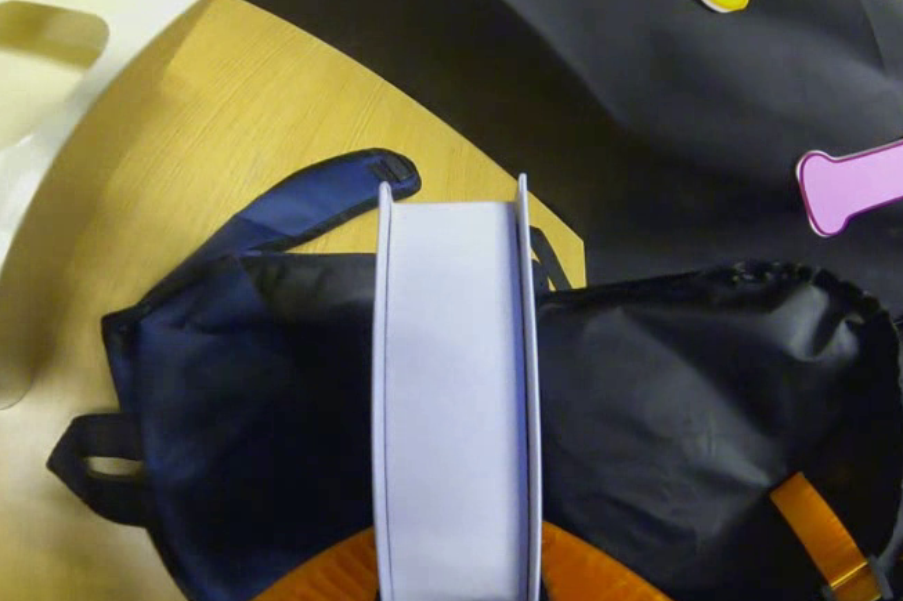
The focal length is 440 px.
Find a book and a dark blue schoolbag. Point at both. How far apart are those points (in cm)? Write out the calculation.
Book: at (452, 416), depth ≈ 10.2 cm
Dark blue schoolbag: at (239, 390), depth ≈ 21.5 cm
Difference in the image plane ≈ 12.3 cm
Depth difference = 21.5 − 10.2 = 11.3 cm
Straight-line distance = √(difference in the image plane² + depth difference²) = √(12.3² + 11.3²) = 16.7 cm
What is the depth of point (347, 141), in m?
0.348
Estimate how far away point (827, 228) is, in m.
0.421
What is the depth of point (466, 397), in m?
0.102
